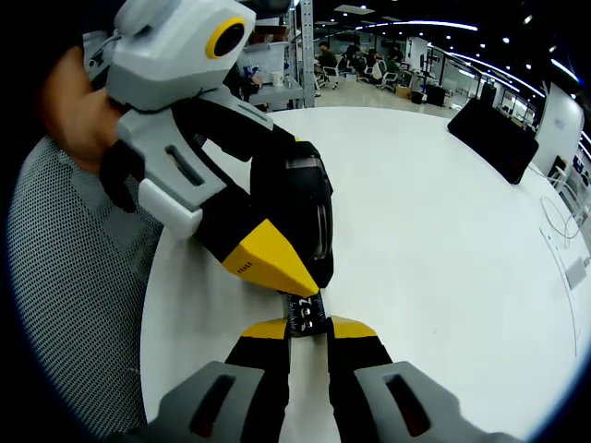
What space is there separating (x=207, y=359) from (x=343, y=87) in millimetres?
4557

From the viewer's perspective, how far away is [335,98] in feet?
9.027

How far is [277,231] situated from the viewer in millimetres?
94

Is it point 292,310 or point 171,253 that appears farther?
point 171,253

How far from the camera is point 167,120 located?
2.88 inches

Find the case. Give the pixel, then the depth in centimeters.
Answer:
[300,217], 10.0 centimeters

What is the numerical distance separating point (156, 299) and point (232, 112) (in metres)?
0.172

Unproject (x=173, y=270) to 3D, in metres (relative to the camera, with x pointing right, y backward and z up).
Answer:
(-0.124, -0.154, -0.043)

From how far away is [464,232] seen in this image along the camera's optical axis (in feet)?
0.537

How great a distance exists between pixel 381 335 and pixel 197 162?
154 mm

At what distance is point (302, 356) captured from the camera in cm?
11.0

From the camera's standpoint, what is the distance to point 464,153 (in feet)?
0.920

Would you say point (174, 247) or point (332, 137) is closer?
point (174, 247)

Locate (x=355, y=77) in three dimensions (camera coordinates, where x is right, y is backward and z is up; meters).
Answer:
(1.312, -3.681, 3.635)

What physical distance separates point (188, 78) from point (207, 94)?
37 mm

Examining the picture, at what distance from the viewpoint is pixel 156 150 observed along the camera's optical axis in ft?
0.212

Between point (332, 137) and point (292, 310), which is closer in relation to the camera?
point (292, 310)

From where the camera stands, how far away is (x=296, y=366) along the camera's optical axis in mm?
105
